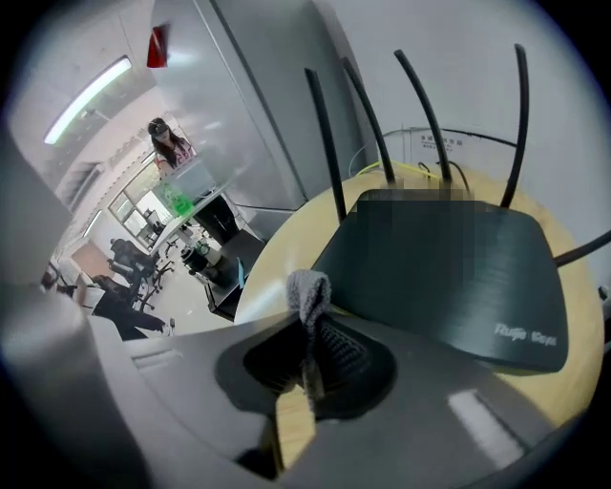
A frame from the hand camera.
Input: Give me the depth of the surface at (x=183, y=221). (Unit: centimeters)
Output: 67.8
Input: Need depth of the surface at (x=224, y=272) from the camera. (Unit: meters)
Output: 0.657
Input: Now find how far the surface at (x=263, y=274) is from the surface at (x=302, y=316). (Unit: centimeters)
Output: 14.5
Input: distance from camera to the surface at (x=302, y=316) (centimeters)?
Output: 9.1
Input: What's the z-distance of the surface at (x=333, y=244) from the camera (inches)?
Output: 6.0
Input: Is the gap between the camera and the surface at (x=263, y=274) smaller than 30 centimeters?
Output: Yes.
